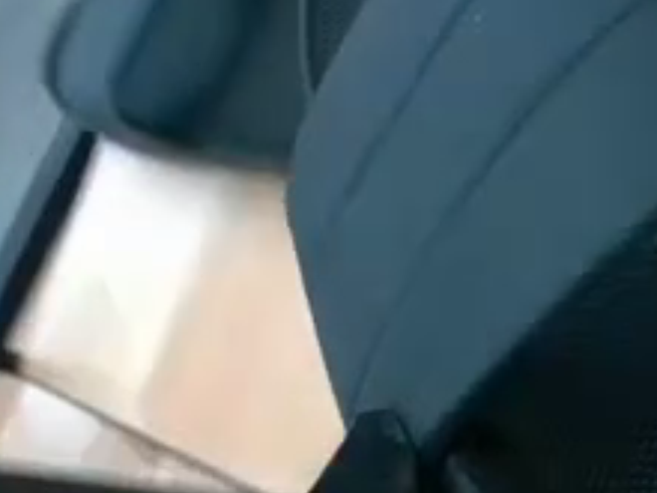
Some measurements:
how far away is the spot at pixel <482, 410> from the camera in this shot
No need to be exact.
10 cm
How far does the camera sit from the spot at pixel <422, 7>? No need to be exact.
12 cm
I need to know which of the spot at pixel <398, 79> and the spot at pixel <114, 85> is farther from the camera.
the spot at pixel <114, 85>
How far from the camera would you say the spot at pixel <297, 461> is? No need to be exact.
33 cm
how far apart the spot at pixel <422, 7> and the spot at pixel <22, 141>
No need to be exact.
200 cm
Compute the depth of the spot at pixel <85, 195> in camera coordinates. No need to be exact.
45 cm
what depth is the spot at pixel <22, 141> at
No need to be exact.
200 cm
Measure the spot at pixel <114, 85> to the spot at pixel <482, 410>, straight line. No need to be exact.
28 cm
